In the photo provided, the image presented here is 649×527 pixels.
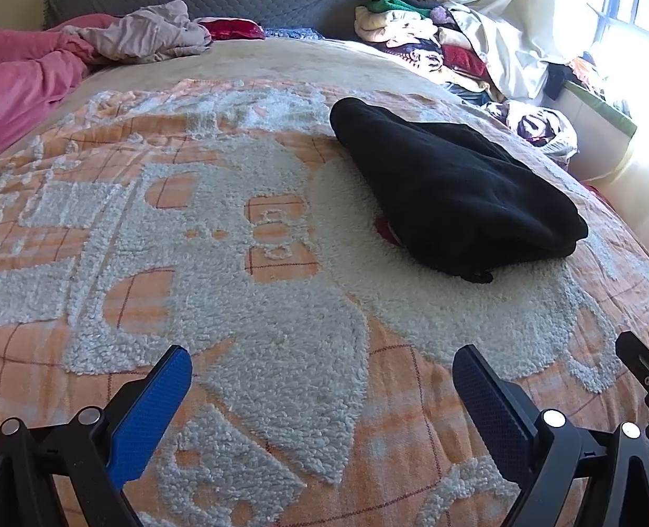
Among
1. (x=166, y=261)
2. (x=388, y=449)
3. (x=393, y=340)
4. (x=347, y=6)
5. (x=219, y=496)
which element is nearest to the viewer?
(x=219, y=496)

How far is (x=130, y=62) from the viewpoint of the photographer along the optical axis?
2.544 feet

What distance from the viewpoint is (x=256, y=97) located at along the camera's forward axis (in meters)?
0.48

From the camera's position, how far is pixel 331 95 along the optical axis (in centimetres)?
56.0

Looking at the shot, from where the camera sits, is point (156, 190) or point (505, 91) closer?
point (156, 190)

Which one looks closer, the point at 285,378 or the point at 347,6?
the point at 285,378

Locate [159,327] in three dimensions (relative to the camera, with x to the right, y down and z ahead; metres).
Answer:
(-0.089, 0.035, 0.157)

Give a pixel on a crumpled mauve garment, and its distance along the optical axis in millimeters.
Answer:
(147, 32), 734 millimeters

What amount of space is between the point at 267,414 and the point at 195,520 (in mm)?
62

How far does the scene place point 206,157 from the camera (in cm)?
30.4

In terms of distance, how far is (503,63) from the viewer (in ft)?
4.46

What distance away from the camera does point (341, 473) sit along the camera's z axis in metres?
0.12

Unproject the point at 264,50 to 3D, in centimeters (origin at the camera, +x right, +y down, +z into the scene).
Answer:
(-22.2, -79.6, 100.0)

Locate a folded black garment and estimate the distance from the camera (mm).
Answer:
(456, 190), 210 mm

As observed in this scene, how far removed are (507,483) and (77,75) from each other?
3.818 feet

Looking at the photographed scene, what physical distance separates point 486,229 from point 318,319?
129 mm

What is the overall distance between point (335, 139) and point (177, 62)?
0.77 meters

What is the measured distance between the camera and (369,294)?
0.646 ft

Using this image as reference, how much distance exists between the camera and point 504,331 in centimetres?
19.0
